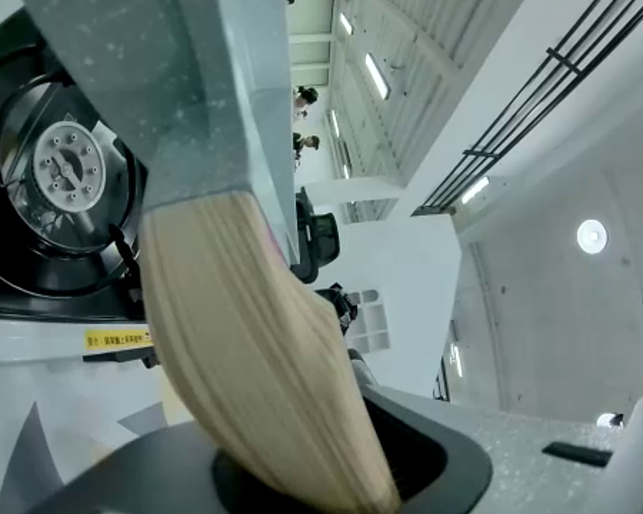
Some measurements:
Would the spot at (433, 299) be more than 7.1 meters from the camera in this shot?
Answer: no
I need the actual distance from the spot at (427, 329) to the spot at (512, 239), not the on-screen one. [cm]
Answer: 313 centimeters
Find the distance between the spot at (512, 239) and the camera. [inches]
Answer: 149 inches
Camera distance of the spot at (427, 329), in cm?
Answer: 301 centimeters
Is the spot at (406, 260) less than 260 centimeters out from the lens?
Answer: no
